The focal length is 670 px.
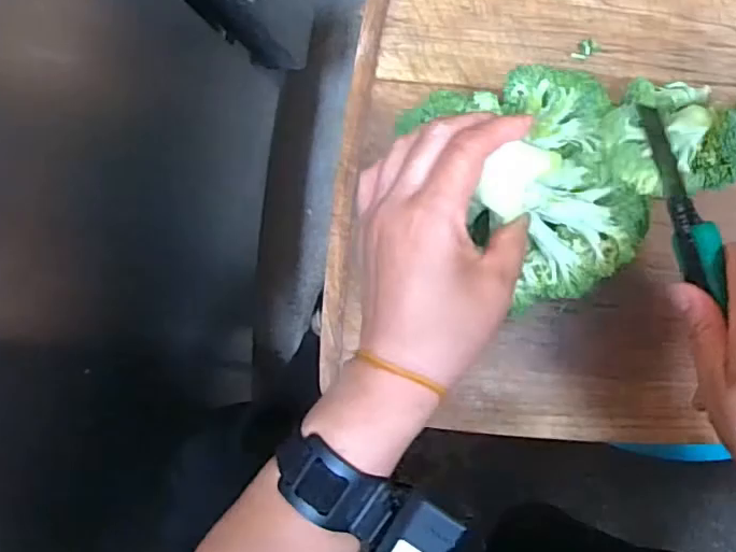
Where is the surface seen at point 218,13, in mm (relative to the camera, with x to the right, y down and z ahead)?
(-133, -196, 498)

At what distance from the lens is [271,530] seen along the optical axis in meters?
0.295

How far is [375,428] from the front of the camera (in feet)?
0.961

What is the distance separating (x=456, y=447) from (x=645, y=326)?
1.433ft

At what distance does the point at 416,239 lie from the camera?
11.13 inches

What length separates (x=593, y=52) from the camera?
0.410 meters

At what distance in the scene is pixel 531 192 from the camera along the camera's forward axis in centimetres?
31.7

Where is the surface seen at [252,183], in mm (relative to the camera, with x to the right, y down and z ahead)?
(-118, -85, 657)

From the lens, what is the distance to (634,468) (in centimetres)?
75.7

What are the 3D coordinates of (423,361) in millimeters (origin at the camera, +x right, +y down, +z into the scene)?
(23, 37, 294)

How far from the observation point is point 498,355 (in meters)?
0.427

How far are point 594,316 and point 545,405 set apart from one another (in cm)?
6.7

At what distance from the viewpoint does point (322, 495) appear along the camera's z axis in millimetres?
296

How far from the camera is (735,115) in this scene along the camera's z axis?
33.5 centimetres
